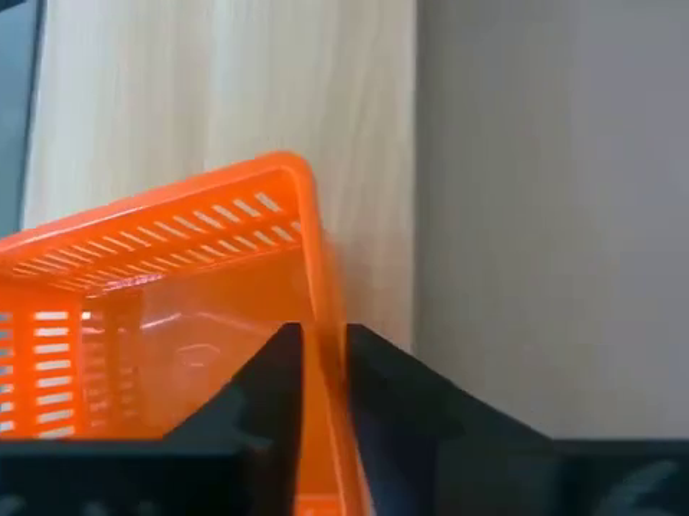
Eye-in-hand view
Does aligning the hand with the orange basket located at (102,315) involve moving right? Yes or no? no
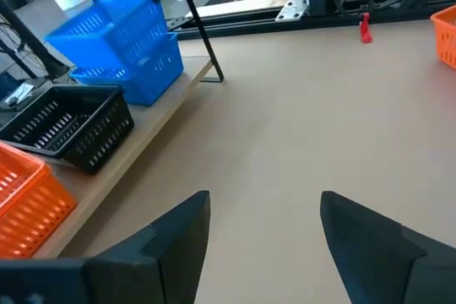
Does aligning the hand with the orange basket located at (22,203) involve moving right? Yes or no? no
